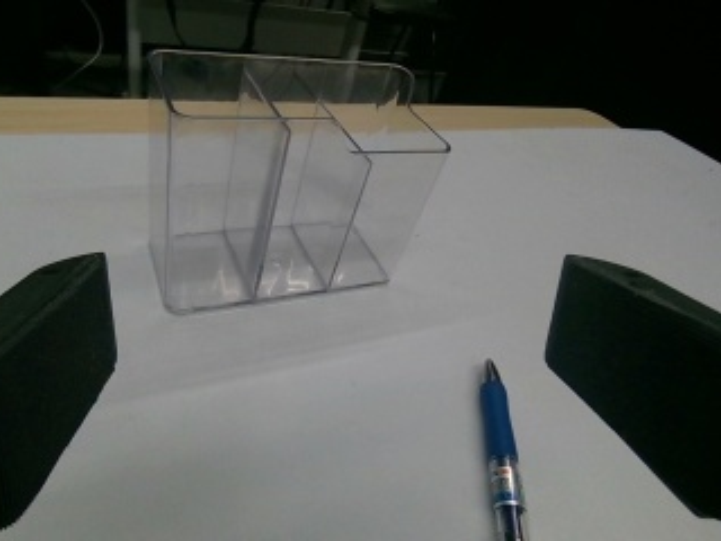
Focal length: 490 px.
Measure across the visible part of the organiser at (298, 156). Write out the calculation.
Actual span ≈ 11.4 cm
Opposite edges: (299, 59), (299, 294)
Span in pixels = 294 − 59 = 235 px
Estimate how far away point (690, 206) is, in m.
0.434
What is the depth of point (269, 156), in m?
0.187
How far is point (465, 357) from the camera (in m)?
0.250
